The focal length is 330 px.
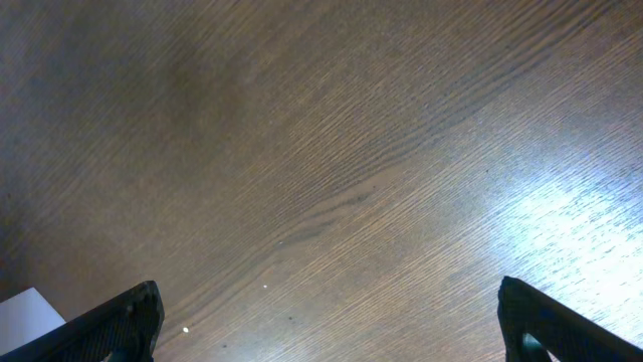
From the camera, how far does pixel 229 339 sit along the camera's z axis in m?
0.318

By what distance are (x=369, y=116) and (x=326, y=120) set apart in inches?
1.36

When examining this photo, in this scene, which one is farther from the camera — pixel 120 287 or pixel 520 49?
pixel 120 287

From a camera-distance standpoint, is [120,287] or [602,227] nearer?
[602,227]

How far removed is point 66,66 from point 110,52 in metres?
0.045

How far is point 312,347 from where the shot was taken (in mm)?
307

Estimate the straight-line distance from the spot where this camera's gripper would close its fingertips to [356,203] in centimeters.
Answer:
18.3

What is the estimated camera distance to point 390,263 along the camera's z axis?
281mm

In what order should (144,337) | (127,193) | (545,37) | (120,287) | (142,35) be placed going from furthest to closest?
(120,287) > (127,193) > (142,35) > (545,37) > (144,337)

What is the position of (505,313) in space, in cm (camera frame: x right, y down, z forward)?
(4.9, 3.5, 8.4)

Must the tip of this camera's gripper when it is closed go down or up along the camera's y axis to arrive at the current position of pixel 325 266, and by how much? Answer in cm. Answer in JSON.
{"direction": "down", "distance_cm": 4.2}

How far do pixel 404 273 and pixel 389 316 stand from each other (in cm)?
4.4

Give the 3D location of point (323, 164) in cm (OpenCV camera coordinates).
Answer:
(0.4, -1.3, 27.2)

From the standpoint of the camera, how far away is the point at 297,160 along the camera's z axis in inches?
10.79

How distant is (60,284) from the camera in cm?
33.3

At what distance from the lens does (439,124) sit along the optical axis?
0.831 feet

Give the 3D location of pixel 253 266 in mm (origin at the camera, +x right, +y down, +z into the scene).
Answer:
(-60, 80, 299)

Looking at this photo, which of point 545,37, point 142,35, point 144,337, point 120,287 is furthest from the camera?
point 120,287

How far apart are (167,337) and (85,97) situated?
243 millimetres

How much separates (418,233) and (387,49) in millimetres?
150

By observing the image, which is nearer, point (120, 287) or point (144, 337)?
point (144, 337)

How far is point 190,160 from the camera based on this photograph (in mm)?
287

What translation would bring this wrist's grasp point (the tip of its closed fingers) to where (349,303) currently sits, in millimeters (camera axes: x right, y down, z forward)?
(28, 76, 198)

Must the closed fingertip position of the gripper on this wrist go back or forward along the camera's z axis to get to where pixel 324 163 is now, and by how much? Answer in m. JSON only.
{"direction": "forward", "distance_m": 0.177}

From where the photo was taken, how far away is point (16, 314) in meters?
0.314

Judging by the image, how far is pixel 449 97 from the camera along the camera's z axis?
248mm

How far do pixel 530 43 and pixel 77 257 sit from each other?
443mm
